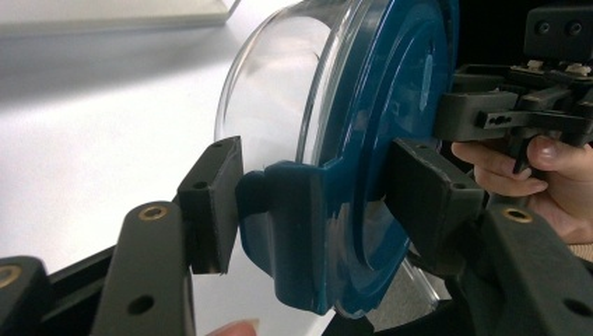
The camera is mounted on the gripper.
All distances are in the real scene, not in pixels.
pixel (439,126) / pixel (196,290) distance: 0.185 m.
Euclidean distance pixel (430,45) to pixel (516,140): 0.122 m.
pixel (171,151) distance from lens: 0.233 m.
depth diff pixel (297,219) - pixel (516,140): -0.117 m.
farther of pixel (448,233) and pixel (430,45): Pixel (430,45).
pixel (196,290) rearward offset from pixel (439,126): 0.040 m.
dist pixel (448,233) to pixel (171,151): 0.206 m.
